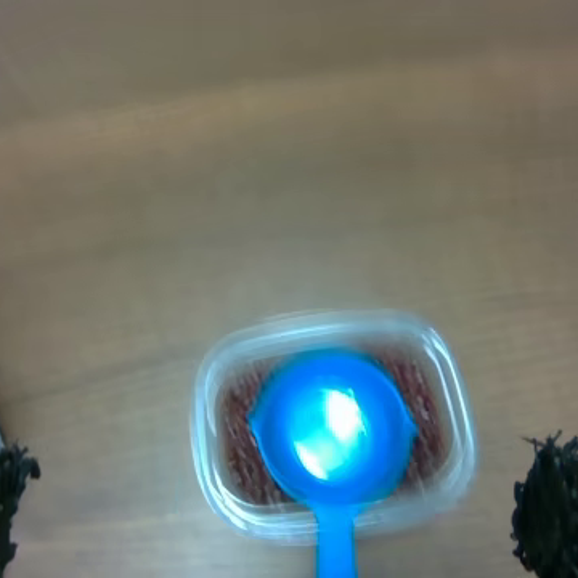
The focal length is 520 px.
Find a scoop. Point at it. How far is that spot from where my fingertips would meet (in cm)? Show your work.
Where the fingertips would meet: pixel (275, 477), depth ≈ 9.5 cm
Scoop: pixel (329, 418), depth ≈ 29.9 cm
Forward = object depth - fingertip depth = 29.9 - 9.5 = 20.4 cm
Right of the fingertips ≈ 3.1 cm
Down from the fingertips ≈ 4.1 cm
Total distance = √(forward² + right² + down²) = √(20.4² + 3.1² + 4.1²) = 21.0 cm
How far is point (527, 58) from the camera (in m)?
0.48
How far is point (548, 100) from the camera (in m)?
0.46
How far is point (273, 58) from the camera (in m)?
0.48
